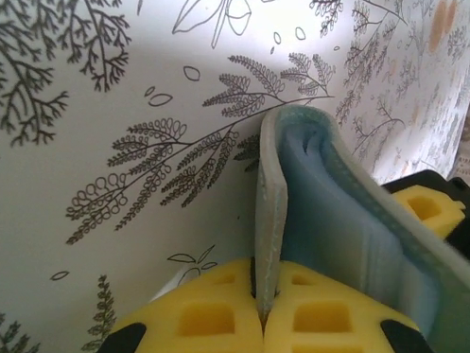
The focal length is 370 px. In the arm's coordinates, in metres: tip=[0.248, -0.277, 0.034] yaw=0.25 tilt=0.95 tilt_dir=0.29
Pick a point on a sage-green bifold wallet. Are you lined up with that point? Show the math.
Sage-green bifold wallet: at (324, 218)
Going straight down, the gripper lands at: (202, 250)
Offset right in the image ~ 0.017 m
Offset up in the image ~ 0.011 m
Image right, in the arm's axes = (cos(yaw), sin(yaw)) = (cos(0.25), sin(0.25)) = (0.969, 0.247)
Image up, in the arm's axes = (-sin(yaw), cos(yaw)) = (-0.247, 0.969)
Move = offset right * image right + offset up * image up = 0.017 * (0.969, 0.247) + 0.011 * (-0.247, 0.969) = (0.014, 0.015) m
New position = tip + move = (0.248, -0.277) + (0.014, 0.015) = (0.262, -0.262) m
Distance to move = sqrt(0.014**2 + 0.015**2) = 0.021 m
Lined up (within 0.02 m)? 0.021 >= 0.02, so no
